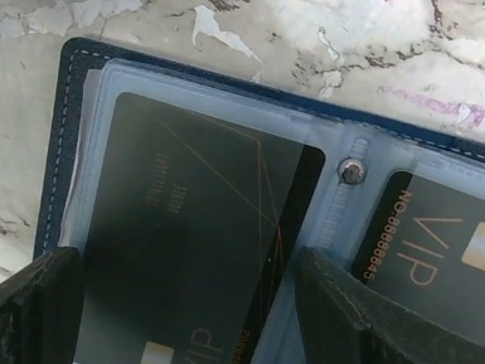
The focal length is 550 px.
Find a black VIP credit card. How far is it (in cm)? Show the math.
Position in the image: (208, 182)
Opposite edges: (89, 224), (280, 281)
Size in pixels = sqrt((280 - 89)^2 + (281 - 224)^2) = 199 px
Real size: about 5.4 cm
Depth = focal length * real size / size in pixels = 550 * 5.4 / 199 = 14.9 cm
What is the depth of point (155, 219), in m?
0.15
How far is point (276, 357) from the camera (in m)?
0.16
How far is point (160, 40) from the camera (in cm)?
14.2
